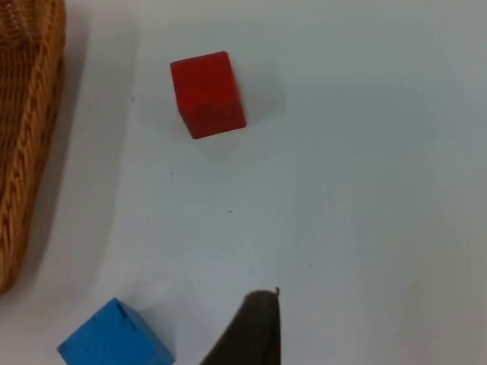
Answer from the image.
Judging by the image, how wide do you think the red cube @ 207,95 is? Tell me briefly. The red cube @ 207,95: about 5.0 cm.
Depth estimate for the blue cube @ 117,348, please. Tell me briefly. About 38.4 cm.
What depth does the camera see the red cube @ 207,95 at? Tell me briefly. I'd say 46.2 cm.
